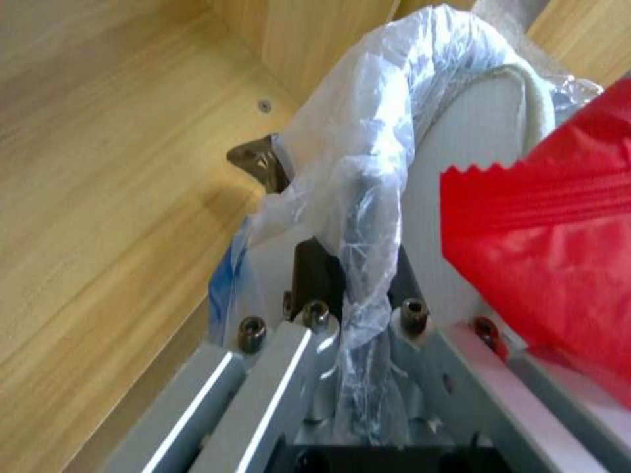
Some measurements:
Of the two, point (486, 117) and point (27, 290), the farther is point (27, 290).
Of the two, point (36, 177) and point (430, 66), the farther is point (36, 177).
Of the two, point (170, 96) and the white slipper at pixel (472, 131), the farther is point (170, 96).
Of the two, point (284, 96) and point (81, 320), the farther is point (284, 96).
